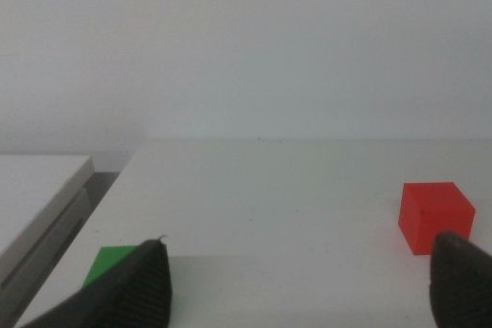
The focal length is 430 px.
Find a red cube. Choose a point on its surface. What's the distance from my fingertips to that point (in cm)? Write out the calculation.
Where the fingertips would meet: pixel (299, 269), depth ~ 11.9 cm
Red cube: pixel (435, 217), depth ~ 40.1 cm
Forward = object depth - fingertip depth = 40.1 - 11.9 = 28.2 cm
Right of the fingertips ~ 13.6 cm
Down from the fingertips ~ 2.5 cm
Straight-line distance = sqrt(forward**2 + right**2 + down**2) = sqrt(28.2**2 + 13.6**2 + 2.5**2) = 31.4 cm
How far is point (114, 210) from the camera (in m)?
0.492
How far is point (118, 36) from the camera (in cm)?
59.6
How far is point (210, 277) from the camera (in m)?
0.394
